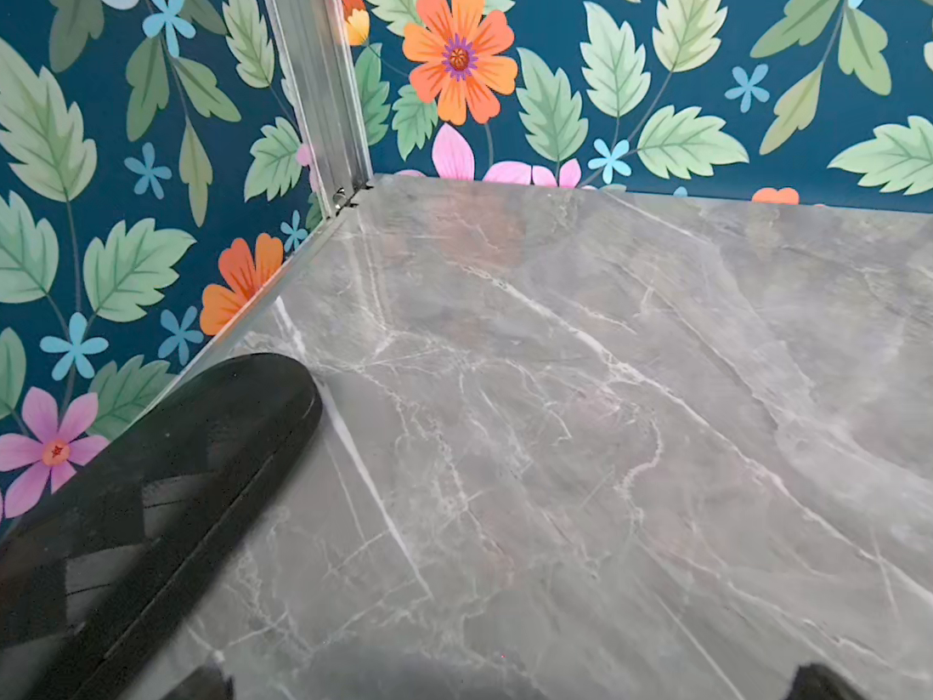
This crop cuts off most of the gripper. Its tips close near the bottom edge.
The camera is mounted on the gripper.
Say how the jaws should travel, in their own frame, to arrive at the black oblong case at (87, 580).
left by 129 mm; down by 41 mm; forward by 63 mm
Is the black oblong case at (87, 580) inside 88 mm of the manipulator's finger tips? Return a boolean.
false
